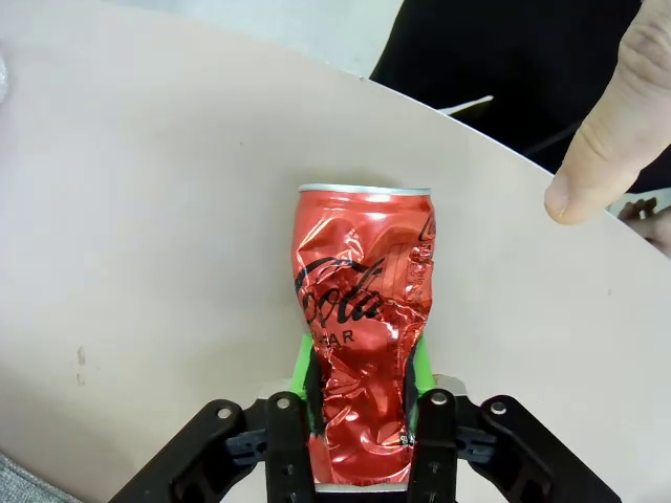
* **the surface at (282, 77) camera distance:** 6.1 in
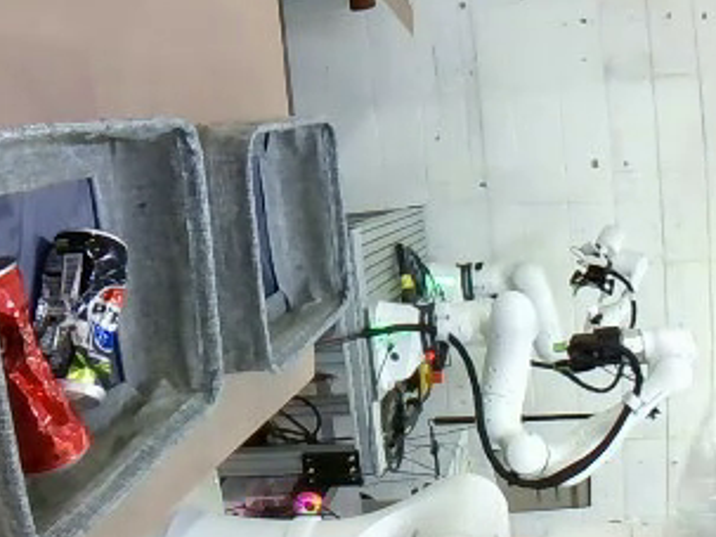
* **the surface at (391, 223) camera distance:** 98.8 in
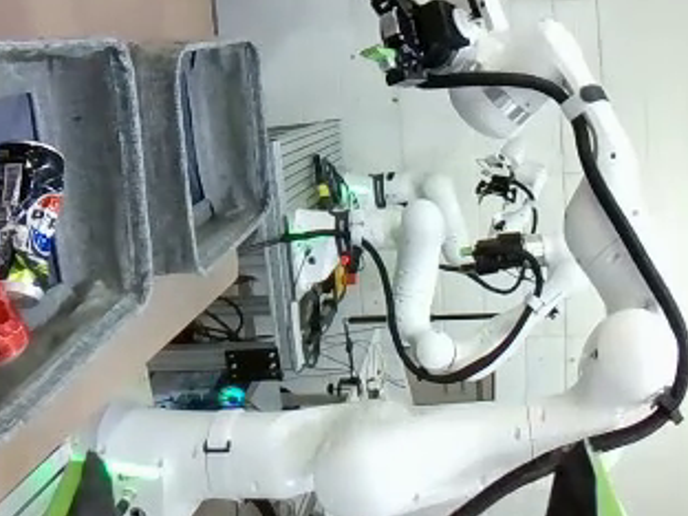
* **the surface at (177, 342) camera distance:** 89.6 in
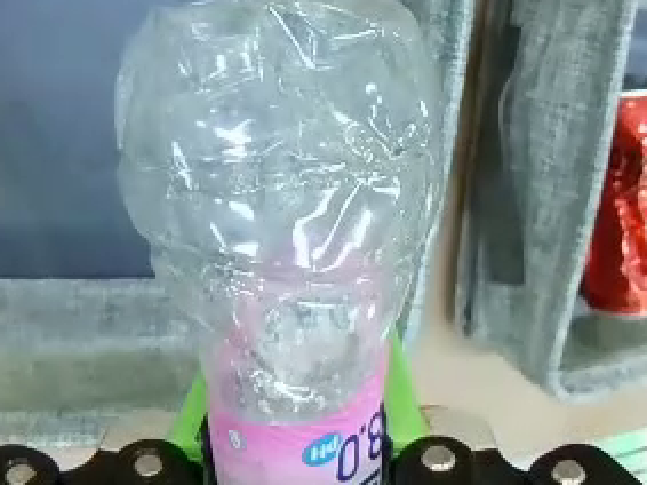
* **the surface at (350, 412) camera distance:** 4.4 in
